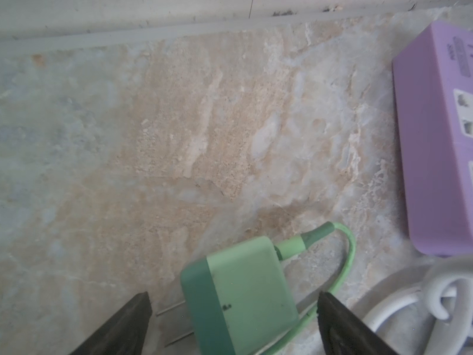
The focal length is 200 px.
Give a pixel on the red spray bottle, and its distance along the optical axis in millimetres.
Not in the image
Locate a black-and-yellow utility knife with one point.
Black-and-yellow utility knife not visible
